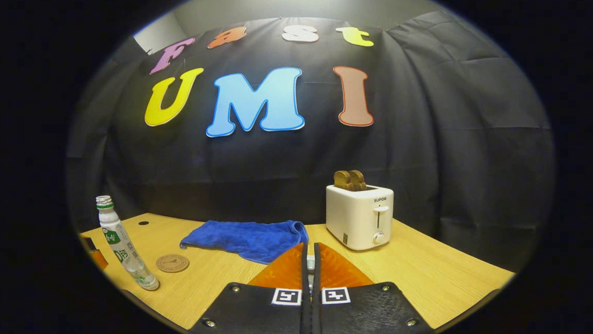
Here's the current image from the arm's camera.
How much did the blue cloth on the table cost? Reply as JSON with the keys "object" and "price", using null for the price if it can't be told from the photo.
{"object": "blue cloth", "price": null}

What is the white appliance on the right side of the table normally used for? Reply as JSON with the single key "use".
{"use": "toasting slices of bread"}

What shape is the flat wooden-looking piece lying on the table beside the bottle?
Round, like a disc

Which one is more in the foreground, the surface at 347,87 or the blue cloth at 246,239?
the blue cloth at 246,239

